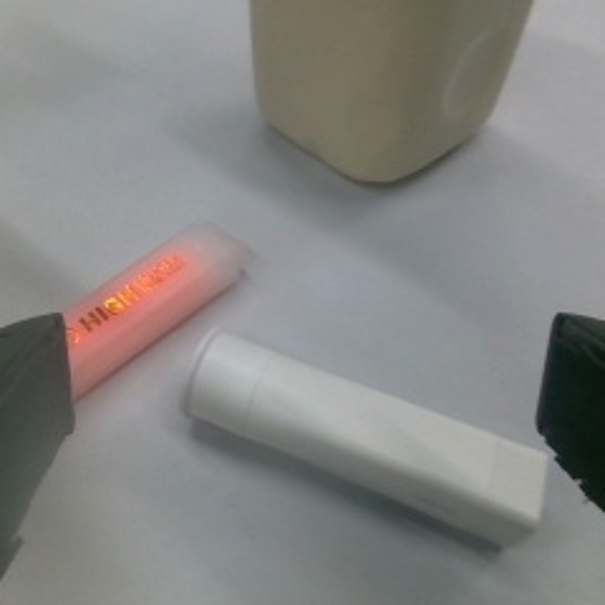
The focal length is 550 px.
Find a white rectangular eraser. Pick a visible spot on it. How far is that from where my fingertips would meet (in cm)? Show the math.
Where the fingertips would meet: pixel (299, 333), depth: about 11.2 cm
White rectangular eraser: pixel (366, 437), depth: about 13.1 cm
Ahead = object depth - fingertip depth = 13.1 - 11.2 = 1.9 cm
Right of the fingertips: about 1.8 cm
Down from the fingertips: about 2.6 cm
Distance = sqrt(ahead^2 + right^2 + down^2) = sqrt(1.9^2 + 1.8^2 + 2.6^2) = 3.7 cm
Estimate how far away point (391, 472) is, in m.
0.130
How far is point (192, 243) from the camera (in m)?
0.181
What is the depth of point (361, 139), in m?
0.193
